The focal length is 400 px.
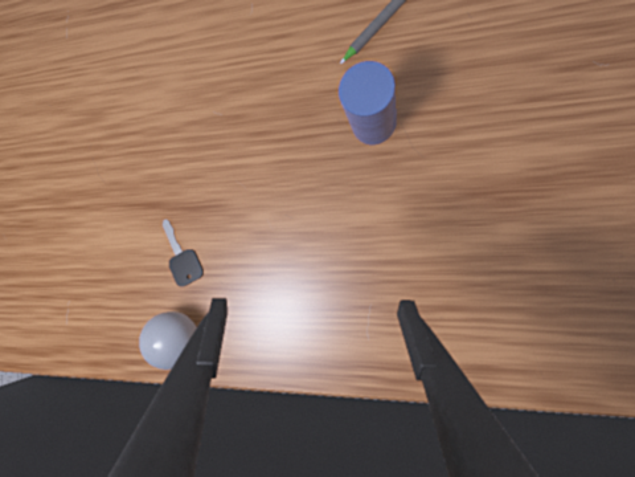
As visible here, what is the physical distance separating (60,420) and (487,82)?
962mm

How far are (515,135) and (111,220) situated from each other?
1.046ft

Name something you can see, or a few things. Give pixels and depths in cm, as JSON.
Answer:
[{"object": "pen", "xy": [373, 28], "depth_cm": 28.5}, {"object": "cylinder", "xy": [369, 101], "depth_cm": 22.7}, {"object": "key", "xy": [183, 260], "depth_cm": 31.5}, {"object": "ball", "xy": [166, 338], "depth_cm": 27.5}]

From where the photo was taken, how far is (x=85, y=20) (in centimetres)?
34.6

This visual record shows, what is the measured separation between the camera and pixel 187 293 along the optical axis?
0.317 meters

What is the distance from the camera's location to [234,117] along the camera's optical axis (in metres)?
0.313

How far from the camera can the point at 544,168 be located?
268mm

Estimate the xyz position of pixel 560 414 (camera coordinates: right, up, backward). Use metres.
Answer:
(0.486, -0.353, -0.835)

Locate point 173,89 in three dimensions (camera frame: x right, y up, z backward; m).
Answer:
(-0.120, 0.124, -0.325)

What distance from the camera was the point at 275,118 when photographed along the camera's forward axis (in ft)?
1.005

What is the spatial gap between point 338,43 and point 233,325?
22.8 cm

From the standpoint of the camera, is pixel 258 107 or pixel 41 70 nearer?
pixel 258 107

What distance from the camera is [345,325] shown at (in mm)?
290

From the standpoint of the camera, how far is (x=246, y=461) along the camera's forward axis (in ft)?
2.098

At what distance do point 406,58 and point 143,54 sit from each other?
21.9 cm

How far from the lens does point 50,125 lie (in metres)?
0.351
